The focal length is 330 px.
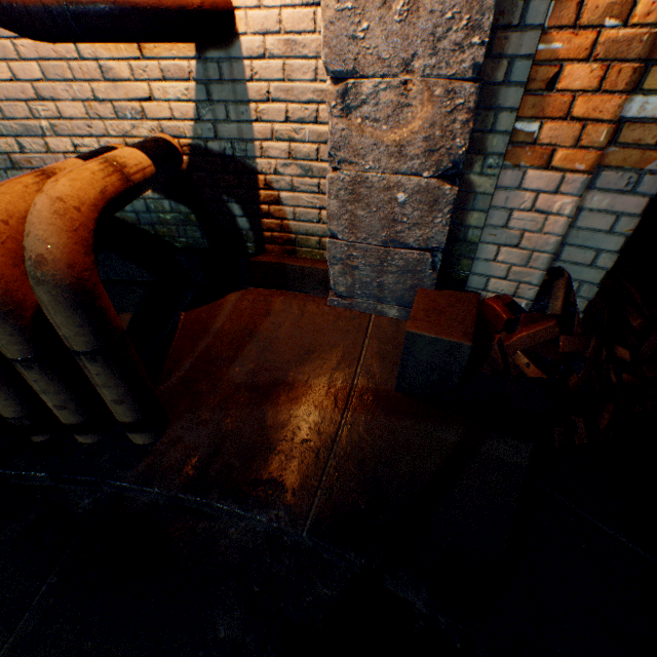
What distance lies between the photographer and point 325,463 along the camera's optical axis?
5.67ft

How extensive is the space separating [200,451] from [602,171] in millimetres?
2414

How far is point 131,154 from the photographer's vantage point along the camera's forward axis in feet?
5.31

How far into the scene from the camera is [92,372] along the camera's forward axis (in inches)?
57.9

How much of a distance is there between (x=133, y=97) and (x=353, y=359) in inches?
78.6

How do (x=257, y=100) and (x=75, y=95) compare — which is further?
(x=75, y=95)

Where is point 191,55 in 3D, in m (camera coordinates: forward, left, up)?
(1.71, 0.72, 1.42)

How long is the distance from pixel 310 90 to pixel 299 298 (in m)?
1.20

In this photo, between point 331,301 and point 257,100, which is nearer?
point 257,100

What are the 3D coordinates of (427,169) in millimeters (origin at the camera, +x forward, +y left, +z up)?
(1573, -474, 760)

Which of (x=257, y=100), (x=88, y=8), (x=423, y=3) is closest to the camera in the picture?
(x=423, y=3)

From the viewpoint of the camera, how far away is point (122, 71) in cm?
181

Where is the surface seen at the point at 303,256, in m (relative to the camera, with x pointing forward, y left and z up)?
(2.31, 0.18, 0.51)

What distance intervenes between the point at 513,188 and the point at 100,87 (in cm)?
230

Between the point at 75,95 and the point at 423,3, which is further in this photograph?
the point at 75,95

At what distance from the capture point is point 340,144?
5.35 ft

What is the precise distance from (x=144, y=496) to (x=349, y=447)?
3.63ft

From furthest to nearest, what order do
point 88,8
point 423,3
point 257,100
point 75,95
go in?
point 75,95 > point 257,100 > point 88,8 > point 423,3

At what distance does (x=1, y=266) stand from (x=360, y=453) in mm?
1769

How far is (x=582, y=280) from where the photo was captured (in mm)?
1795

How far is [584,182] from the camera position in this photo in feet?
4.71

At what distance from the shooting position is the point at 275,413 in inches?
76.5

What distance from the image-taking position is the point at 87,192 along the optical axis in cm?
129
